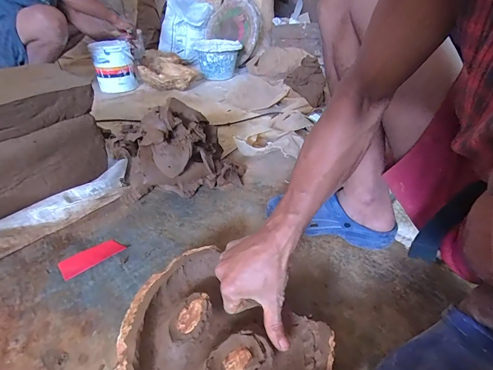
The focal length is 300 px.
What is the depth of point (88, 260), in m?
0.571
